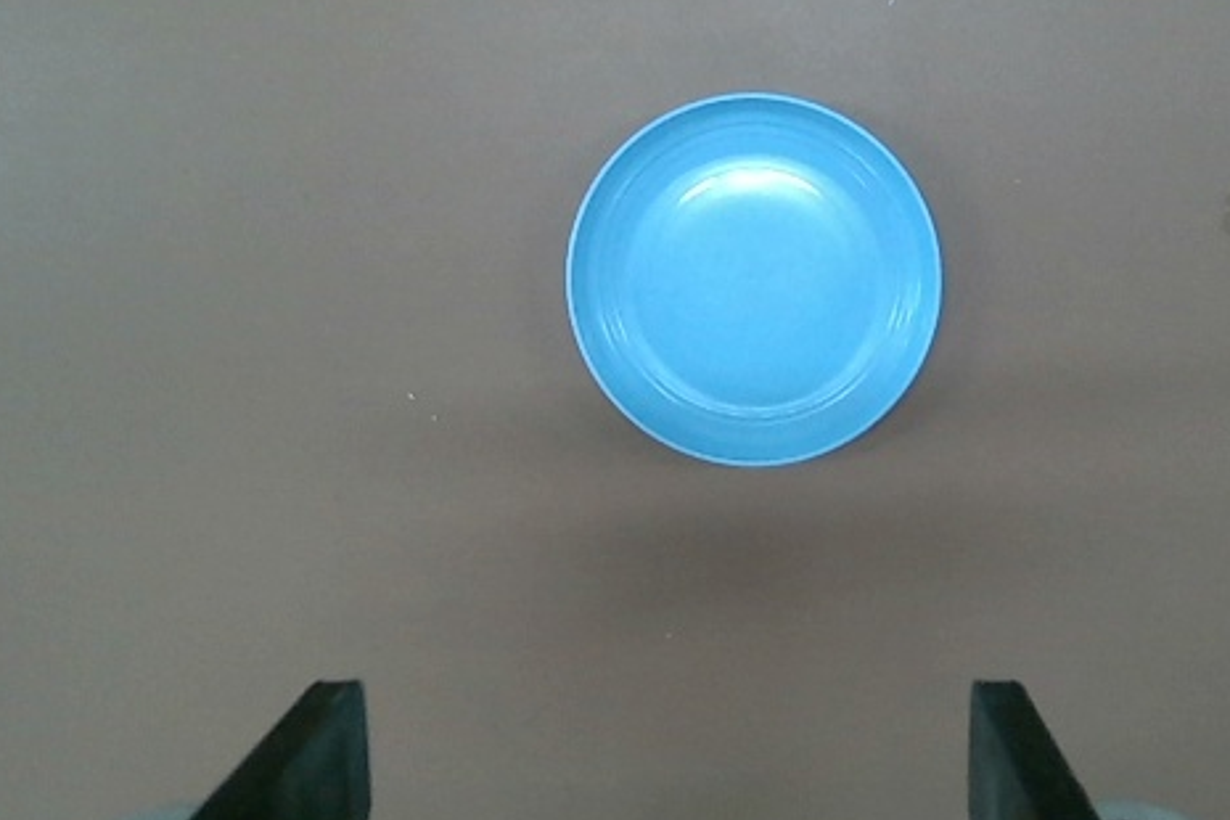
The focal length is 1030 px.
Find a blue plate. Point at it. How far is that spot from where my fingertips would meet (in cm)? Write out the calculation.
Where the fingertips would meet: pixel (671, 703), depth ≈ 16.4 cm
Blue plate: pixel (755, 249), depth ≈ 55.9 cm
Ahead = object depth − fingertip depth = 55.9 − 16.4 = 39.5 cm
Right of the fingertips ≈ 2.1 cm
Down from the fingertips ≈ -9.8 cm
Total distance = √(ahead² + right² + down²) = √(39.5² + 2.1² + (-9.8)²) = 40.8 cm
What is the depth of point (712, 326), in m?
0.56
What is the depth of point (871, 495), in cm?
58.0
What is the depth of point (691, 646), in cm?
59.7
